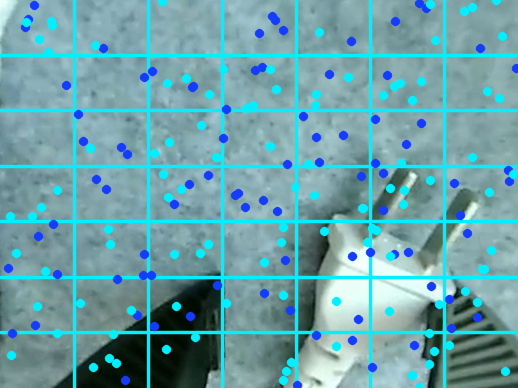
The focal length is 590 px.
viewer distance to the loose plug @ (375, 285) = 108 millimetres
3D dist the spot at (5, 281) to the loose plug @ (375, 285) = 71 millimetres
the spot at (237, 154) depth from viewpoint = 110 millimetres
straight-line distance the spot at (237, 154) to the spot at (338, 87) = 22 millimetres
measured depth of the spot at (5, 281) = 115 millimetres
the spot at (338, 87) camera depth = 107 millimetres
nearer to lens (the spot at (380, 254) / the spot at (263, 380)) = The spot at (380, 254)
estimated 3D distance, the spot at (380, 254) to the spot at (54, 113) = 63 millimetres
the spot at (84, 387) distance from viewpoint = 93 millimetres
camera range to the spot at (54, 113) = 105 millimetres
